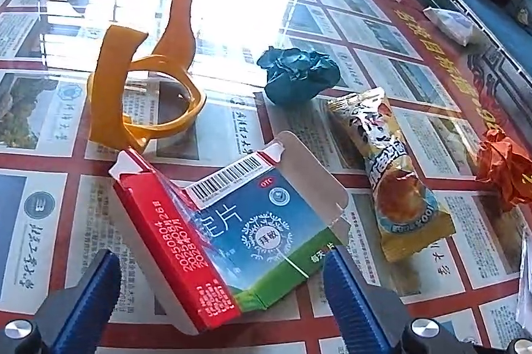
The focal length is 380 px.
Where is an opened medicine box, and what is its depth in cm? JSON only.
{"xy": [227, 233], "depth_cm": 16.1}
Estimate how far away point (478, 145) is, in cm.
26.6
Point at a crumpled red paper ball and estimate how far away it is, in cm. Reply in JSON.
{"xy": [509, 167], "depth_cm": 20.2}
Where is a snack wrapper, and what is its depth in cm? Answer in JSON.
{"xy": [395, 172], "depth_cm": 18.0}
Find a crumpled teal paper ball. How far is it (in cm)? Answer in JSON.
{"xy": [297, 73], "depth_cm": 21.1}
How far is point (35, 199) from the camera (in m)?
0.157
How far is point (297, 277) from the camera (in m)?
0.151
